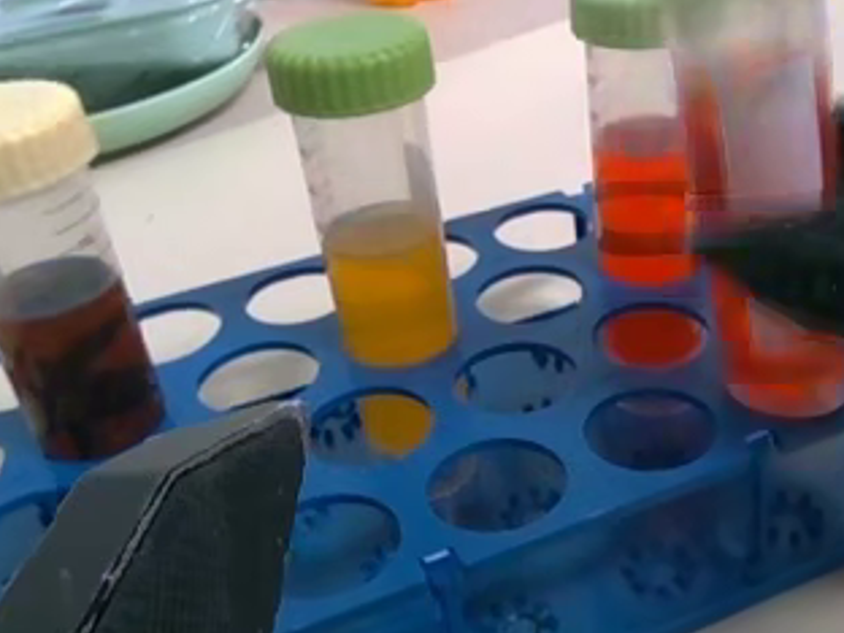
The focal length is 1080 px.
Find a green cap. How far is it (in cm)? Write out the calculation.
Location: (363, 63)
Edges: (269, 79), (431, 52)
Span in pixels = sqrt((431 - 269)**2 + (79 - 52)**2) = 164 px
Physical span ~ 3.3 cm
Distance = focal length * physical span / span in pixels = 1080 * 3.3 / 164 = 21.7 cm
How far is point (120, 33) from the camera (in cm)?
48.0
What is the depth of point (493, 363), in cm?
25.6
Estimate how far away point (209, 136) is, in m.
0.50
